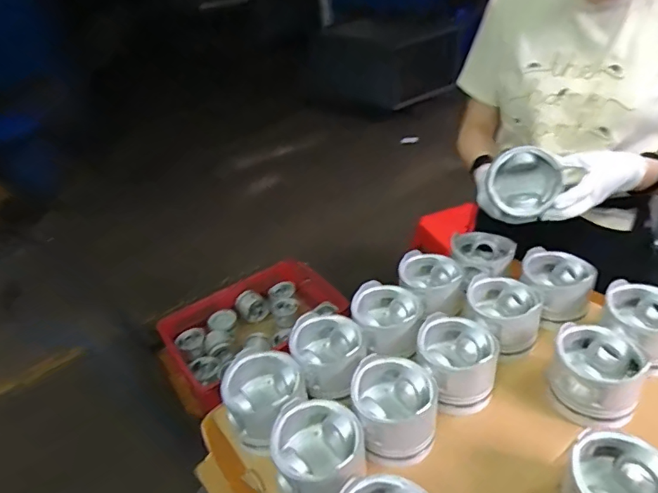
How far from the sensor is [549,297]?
2.460ft

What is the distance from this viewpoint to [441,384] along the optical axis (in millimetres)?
630

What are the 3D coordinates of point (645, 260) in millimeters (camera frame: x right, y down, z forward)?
(848, 37, 1333)

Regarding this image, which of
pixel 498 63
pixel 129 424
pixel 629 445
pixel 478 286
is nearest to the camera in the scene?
pixel 629 445

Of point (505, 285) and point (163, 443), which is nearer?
point (505, 285)

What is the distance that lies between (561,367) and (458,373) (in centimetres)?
14.1

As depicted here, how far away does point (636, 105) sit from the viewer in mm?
798

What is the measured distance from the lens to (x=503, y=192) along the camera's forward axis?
78.5 centimetres

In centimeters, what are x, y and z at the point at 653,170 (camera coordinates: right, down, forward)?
(50.4, -11.8, 77.2)

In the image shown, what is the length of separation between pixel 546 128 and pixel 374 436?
2.031 feet

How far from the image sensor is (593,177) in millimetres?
728

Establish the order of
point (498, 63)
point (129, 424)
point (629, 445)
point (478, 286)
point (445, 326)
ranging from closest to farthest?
point (629, 445), point (445, 326), point (478, 286), point (498, 63), point (129, 424)

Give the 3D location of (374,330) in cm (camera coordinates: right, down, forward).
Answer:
(6.5, 11.8, 70.0)

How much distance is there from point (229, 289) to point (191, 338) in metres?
0.266

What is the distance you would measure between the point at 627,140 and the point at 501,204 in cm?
28.4

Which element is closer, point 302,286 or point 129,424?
point 129,424

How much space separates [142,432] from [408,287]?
142.3cm

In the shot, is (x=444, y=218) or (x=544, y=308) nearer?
(x=544, y=308)

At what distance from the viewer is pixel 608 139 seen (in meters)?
0.834

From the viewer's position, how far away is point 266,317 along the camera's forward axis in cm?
195.9

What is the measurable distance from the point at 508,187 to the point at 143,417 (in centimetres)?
155.9

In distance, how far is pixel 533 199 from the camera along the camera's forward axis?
75.3 cm

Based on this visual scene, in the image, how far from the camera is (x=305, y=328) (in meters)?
0.719
